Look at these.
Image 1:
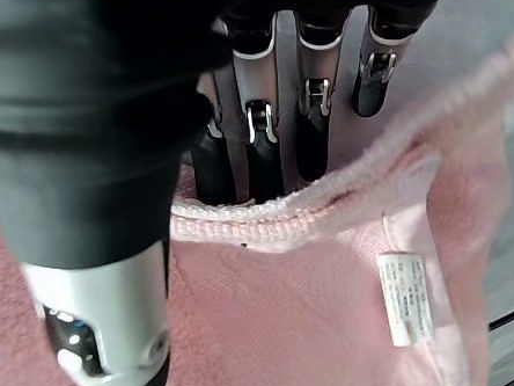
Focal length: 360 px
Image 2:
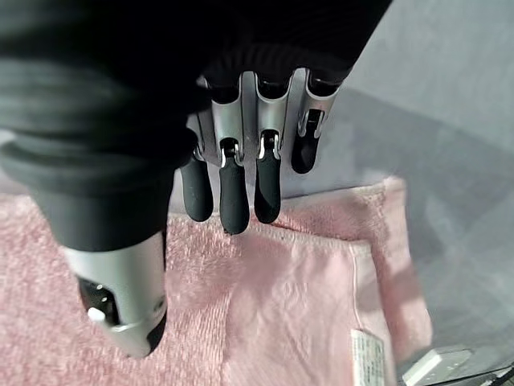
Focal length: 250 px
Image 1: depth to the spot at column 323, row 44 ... 119 millimeters.
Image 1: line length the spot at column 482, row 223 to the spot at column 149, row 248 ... 193 millimeters.
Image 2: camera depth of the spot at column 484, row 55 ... 159 millimeters.
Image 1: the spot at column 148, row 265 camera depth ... 77 millimeters.
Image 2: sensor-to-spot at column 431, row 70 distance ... 159 millimeters.
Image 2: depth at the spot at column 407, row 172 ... 198 millimeters.
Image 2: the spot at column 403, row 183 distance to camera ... 202 millimeters.
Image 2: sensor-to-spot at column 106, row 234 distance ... 61 millimeters.
